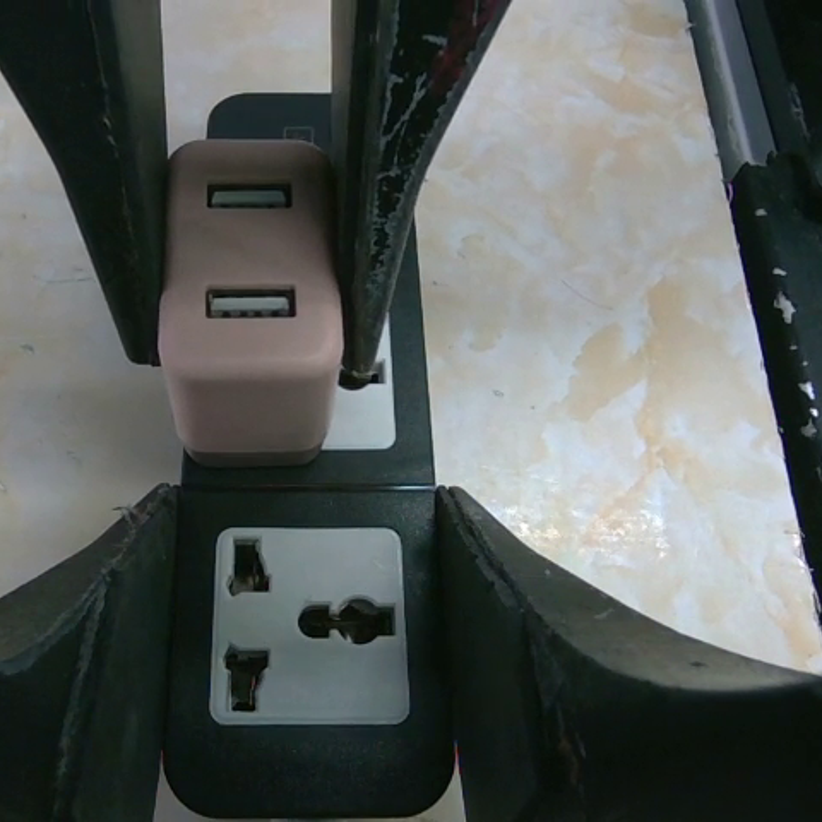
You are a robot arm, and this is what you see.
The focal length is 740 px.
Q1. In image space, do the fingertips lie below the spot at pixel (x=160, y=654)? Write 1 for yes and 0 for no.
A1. 0

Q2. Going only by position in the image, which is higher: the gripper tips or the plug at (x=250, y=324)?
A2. the plug at (x=250, y=324)

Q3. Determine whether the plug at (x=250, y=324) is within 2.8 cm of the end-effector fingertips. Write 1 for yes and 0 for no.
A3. 0

